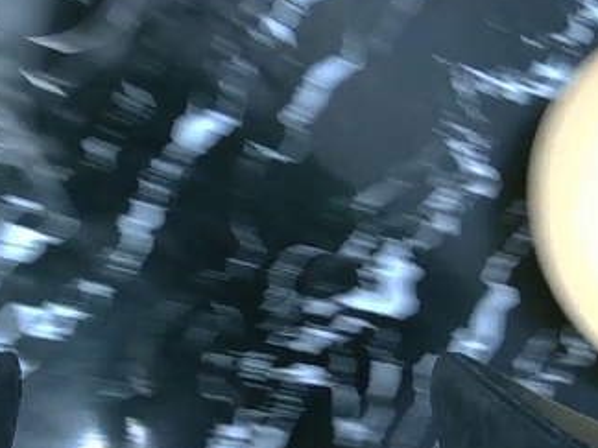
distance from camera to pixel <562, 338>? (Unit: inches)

~15.2 inches

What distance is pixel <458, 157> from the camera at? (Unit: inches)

~15.7 inches

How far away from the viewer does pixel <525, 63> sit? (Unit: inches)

~16.4 inches

